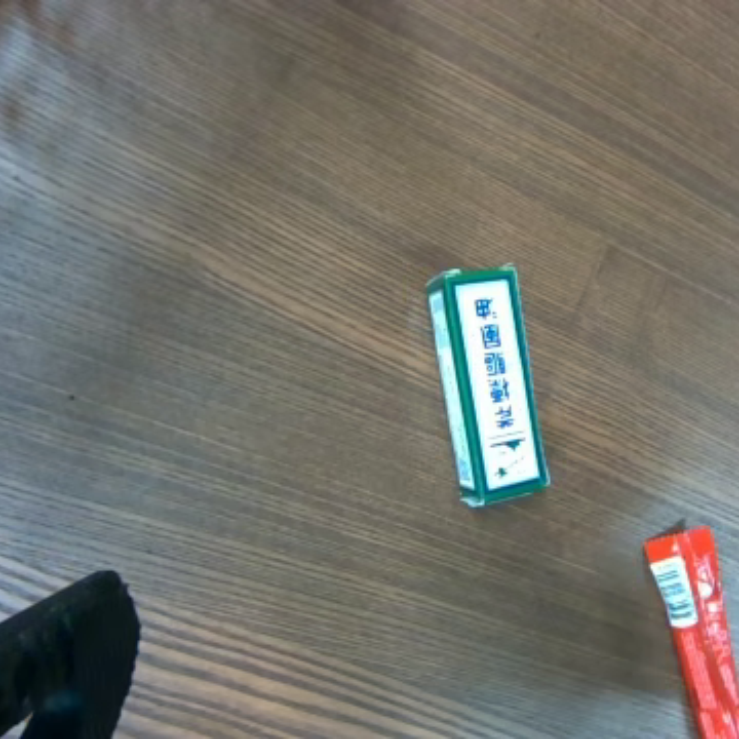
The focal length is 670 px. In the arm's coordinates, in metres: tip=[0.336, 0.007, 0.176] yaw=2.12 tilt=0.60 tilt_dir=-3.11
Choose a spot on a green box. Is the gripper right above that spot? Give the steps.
Green box: at (489, 384)
Where the gripper would land: (318, 476)
Error right in the image ≈ 0.064 m
Error up in the image ≈ 0.038 m
Image right, in the arm's axes = (cos(yaw), sin(yaw)) = (cos(2.12), sin(2.12)) = (-0.522, 0.853)
Image up, in the arm's axes = (-sin(yaw), cos(yaw)) = (-0.853, -0.522)
Move = error right · image right + error up · image up = 0.064 · (-0.522, 0.853) + 0.038 · (-0.853, -0.522) = (-0.066, 0.035) m
New position = tip + move = (0.336, 0.007) + (-0.066, 0.035) = (0.270, 0.042) m
Distance to move = √((-0.066)² + 0.035²) = 0.075 m
Lined up (within 0.02 m)? 0.075 ≥ 0.02, so no
